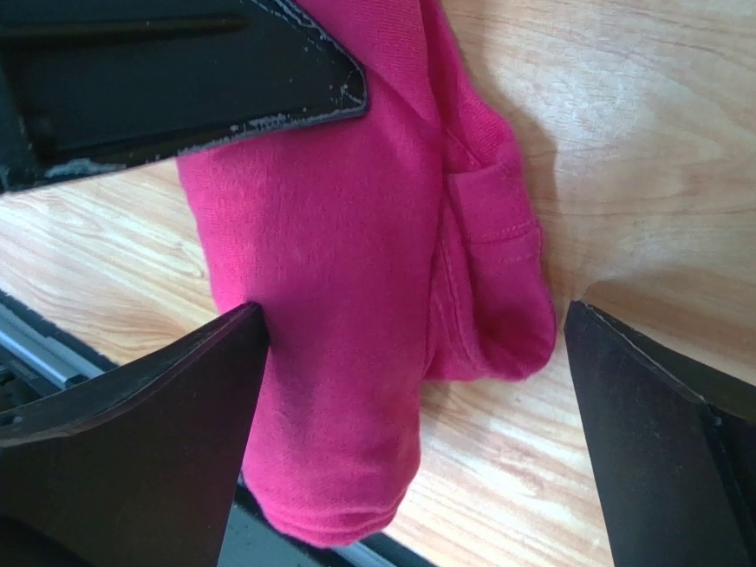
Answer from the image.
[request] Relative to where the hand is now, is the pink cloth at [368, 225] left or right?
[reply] left
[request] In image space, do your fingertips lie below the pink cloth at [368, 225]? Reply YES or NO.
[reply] YES
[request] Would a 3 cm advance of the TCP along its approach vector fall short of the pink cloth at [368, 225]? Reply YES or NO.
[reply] NO
